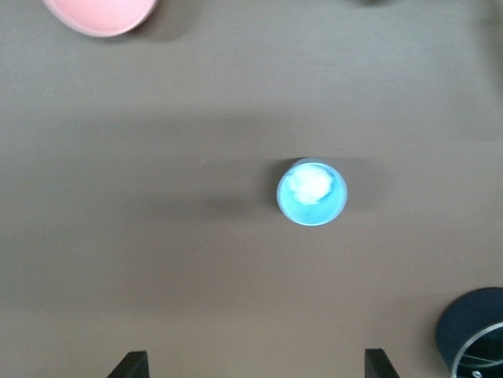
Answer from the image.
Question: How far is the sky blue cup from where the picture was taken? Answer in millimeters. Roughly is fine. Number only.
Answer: 474

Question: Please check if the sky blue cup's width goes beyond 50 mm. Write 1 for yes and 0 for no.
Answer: 1

